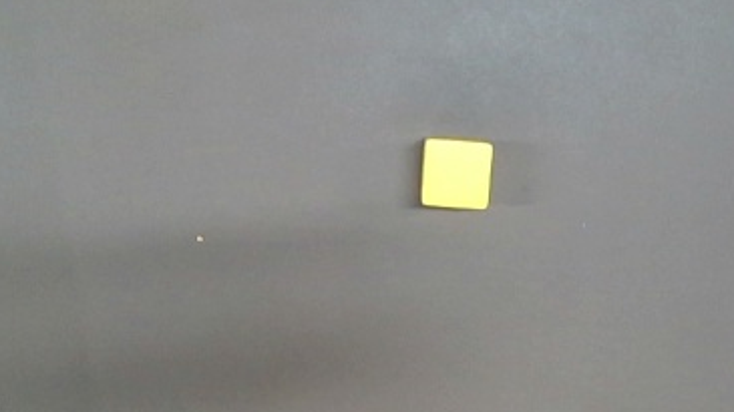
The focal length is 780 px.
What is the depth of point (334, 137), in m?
0.62
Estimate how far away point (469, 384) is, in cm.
65.5
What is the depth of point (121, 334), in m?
0.65
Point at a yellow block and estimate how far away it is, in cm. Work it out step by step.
Position in the image: (459, 165)
Endpoints: (422, 171), (490, 176)
Size in pixels = √((490 − 422)² + (176 − 171)²) = 68 px
Physical size ≈ 5.0 cm
Distance = focal length × physical size ÷ size in pixels = 780 × 5.0 ÷ 68 = 57.4 cm
